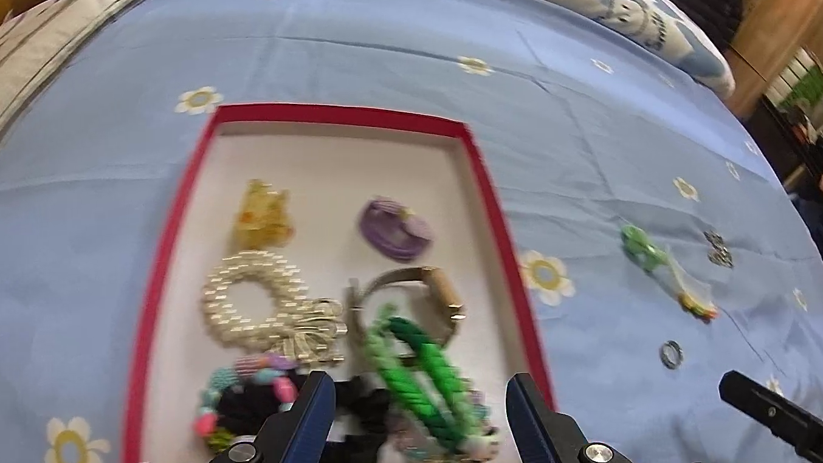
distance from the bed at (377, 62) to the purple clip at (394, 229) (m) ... 0.244
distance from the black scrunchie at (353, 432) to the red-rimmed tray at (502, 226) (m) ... 0.161
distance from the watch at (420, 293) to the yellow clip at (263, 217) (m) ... 0.106
